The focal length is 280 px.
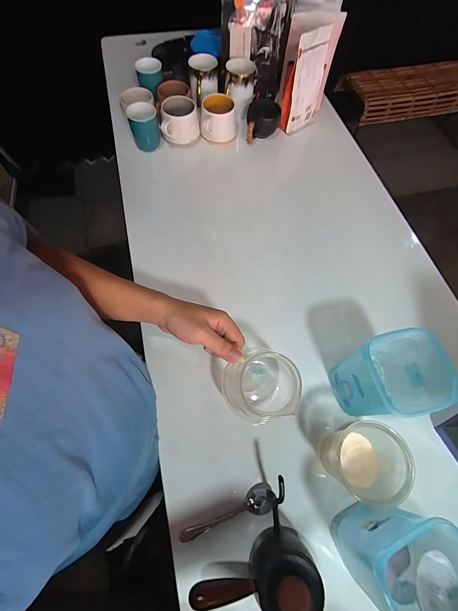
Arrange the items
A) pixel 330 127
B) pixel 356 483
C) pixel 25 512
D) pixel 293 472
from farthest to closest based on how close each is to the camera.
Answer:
pixel 330 127 → pixel 293 472 → pixel 356 483 → pixel 25 512

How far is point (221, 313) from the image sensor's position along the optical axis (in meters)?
0.375

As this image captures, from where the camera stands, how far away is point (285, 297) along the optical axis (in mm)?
547

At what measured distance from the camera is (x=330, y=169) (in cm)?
74.3

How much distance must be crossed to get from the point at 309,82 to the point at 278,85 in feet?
0.480

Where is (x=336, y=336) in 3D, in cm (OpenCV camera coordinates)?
(19.8, 5.7, 52.2)

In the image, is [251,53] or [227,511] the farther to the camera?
[251,53]

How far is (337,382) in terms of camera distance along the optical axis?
1.462ft

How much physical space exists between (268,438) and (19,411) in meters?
0.352

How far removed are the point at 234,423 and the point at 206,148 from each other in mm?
644

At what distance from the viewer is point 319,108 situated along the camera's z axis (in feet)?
2.513

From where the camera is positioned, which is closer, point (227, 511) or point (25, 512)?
point (25, 512)

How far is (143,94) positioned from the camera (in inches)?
26.60

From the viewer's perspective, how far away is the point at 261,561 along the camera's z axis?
0.334m

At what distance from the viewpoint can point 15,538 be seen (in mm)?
170

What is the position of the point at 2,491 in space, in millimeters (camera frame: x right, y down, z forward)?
(-132, 108, 165)

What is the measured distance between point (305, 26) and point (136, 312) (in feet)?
2.402

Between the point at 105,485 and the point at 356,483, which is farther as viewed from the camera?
the point at 356,483

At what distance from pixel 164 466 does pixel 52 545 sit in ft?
0.753

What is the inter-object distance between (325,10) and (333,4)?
0.020 meters

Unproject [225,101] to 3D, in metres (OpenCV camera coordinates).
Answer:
(-0.008, -0.475, 0.661)

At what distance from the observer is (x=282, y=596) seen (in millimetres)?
293

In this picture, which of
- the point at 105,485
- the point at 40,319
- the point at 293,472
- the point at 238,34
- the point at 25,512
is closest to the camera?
the point at 25,512
